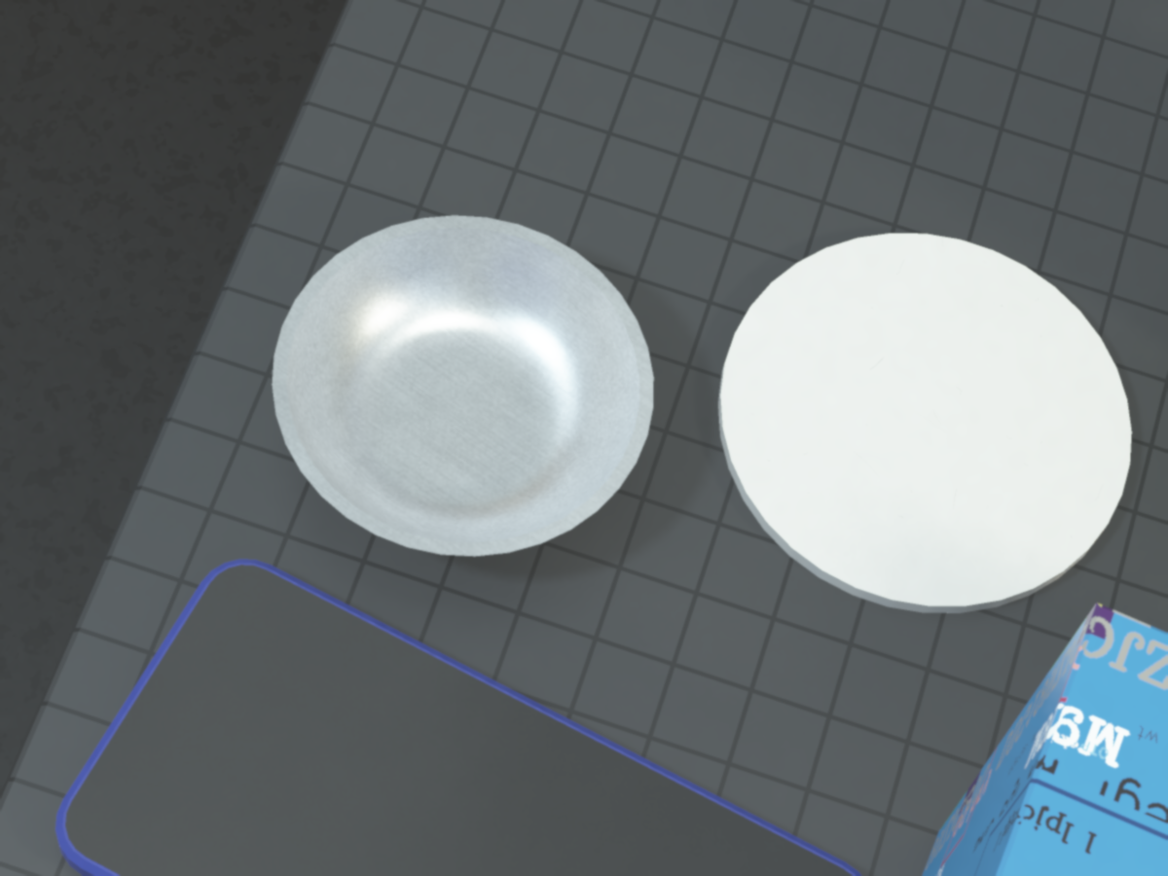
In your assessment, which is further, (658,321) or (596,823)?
(658,321)

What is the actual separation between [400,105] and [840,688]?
6.70 inches

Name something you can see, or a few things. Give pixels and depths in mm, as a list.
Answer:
- coaster (924,422): 612 mm

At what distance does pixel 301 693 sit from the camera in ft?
1.857

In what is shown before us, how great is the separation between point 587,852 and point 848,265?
15.3cm

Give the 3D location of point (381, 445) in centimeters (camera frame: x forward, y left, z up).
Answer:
(59.7, 4.4, -0.2)

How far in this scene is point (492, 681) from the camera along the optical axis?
0.572 meters

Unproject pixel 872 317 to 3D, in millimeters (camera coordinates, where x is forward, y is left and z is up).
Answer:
(623, -65, 27)

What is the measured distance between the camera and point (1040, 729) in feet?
1.529

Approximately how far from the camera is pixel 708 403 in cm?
61.4

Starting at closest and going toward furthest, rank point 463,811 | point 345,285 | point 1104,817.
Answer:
point 1104,817 → point 463,811 → point 345,285

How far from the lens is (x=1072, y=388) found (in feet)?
2.034

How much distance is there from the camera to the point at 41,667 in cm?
120.3

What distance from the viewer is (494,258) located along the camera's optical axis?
23.90 inches

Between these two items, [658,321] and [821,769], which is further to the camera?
[658,321]

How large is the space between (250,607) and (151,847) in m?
0.055

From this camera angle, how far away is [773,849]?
1.842 ft

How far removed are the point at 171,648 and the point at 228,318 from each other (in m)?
0.082
